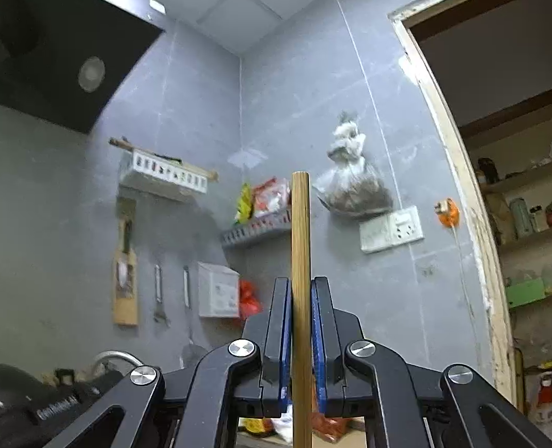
Need depth of the spot at (102,270) from the camera. Give it in m.
=> 0.741 meters
The spot at (534,155) is it farther from camera than the spot at (133,90)? Reply YES or NO.
=> YES
Can you tell how far the spot at (397,162) is from the camera (m)?
=> 0.815 meters
